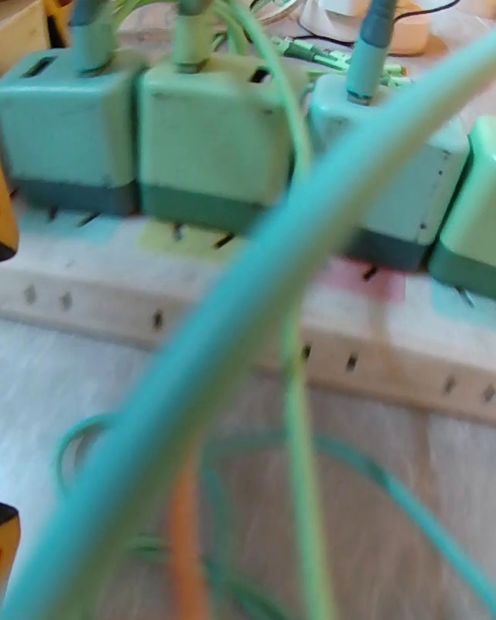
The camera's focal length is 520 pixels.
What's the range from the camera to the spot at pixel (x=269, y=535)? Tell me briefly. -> The spot at pixel (x=269, y=535) sits about 5.0 inches away.
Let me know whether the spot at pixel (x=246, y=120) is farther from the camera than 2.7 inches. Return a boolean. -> True
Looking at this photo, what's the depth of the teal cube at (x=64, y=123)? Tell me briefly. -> 4.9 inches or so.
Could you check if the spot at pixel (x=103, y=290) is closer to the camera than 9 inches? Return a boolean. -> True
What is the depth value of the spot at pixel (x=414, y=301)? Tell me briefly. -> The camera is 5.7 inches from the spot at pixel (x=414, y=301).
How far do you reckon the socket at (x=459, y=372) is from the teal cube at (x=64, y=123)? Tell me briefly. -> Straight line: 5.1 inches.
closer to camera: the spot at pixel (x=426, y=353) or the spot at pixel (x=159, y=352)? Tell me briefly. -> It's the spot at pixel (x=426, y=353).
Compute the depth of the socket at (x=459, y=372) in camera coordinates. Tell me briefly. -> I'd say 5.5 inches.
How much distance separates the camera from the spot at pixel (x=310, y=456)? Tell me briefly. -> The camera is 5.5 inches from the spot at pixel (x=310, y=456).
